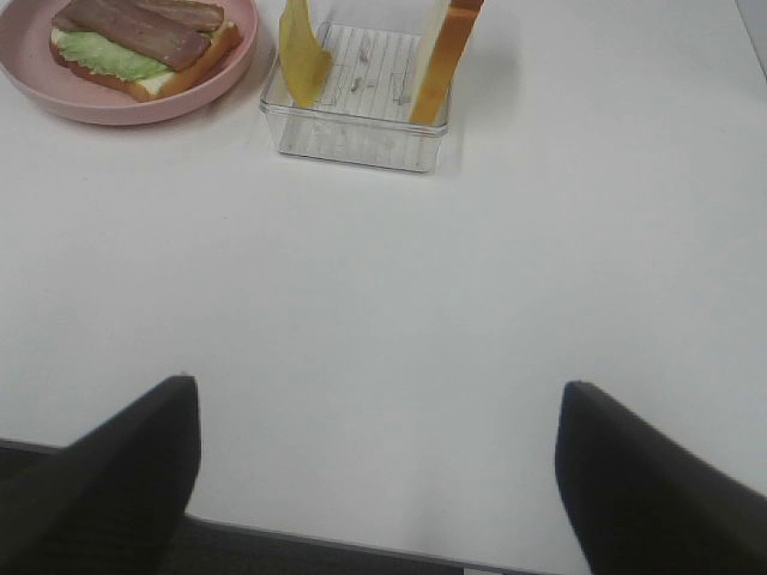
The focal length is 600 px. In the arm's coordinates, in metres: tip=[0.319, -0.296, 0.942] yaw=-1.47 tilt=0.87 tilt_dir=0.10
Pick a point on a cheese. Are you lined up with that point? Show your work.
Cheese: pixel (301, 55)
Going straight down, the gripper lands at: (374, 530)
Offset right in the image ≈ -0.057 m
Offset up in the image ≈ 0.341 m
Image right, in the arm's axes = (cos(yaw), sin(yaw)) = (cos(-1.47), sin(-1.47)) = (0.101, -0.995)
Image up, in the arm's axes = (-sin(yaw), cos(yaw)) = (0.995, 0.101)
Move = offset right * image right + offset up * image up = -0.057 * (0.101, -0.995) + 0.341 * (0.995, 0.101) = (0.334, 0.091) m
Target = tip + move = (0.319, -0.296) + (0.334, 0.091) = (0.653, -0.205) m
Length of the move = sqrt(0.334^2 + 0.091^2) = 0.346 m
Lined up (within 0.02 m)? 0.346 >= 0.02, so no
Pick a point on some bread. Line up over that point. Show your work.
Bread: pixel (445, 55)
Going straight down, the gripper lands at: (374, 530)
Offset right in the image ≈ 0.048 m
Offset up in the image ≈ 0.296 m
Image right, in the arm's axes = (cos(yaw), sin(yaw)) = (cos(-1.47), sin(-1.47)) = (0.101, -0.995)
Image up, in the arm's axes = (-sin(yaw), cos(yaw)) = (0.995, 0.101)
Move = offset right * image right + offset up * image up = 0.048 * (0.101, -0.995) + 0.296 * (0.995, 0.101) = (0.299, -0.018) m
Target = tip + move = (0.319, -0.296) + (0.299, -0.018) = (0.618, -0.314) m
Length of the move = sqrt(0.299^2 + (-0.018)^2) = 0.300 m
Lined up already (within 0.02 m)? 0.300 >= 0.02, so no
